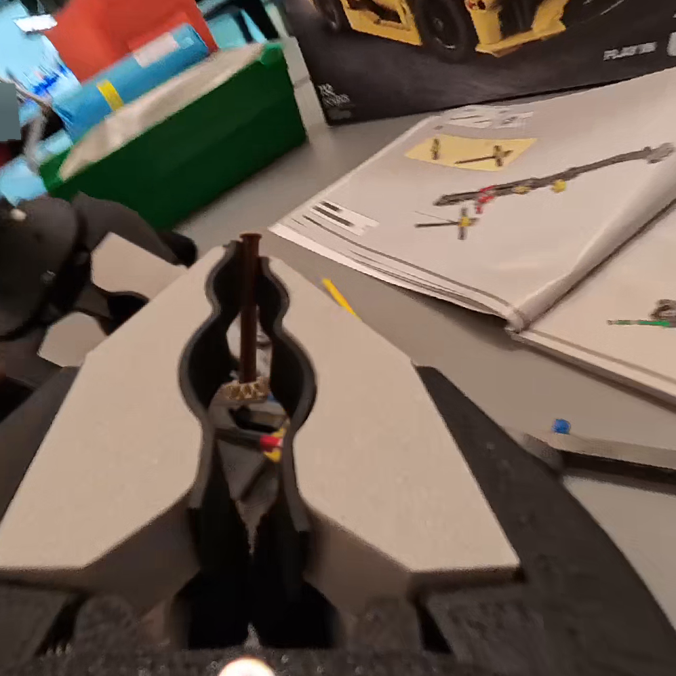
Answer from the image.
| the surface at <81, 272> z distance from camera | 23.7 cm |
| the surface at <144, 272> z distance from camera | 22.3 cm |
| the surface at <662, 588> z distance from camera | 17.4 cm |
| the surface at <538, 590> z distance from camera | 6.7 cm |
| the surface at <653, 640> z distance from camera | 6.4 cm |
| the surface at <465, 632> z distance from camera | 6.2 cm |
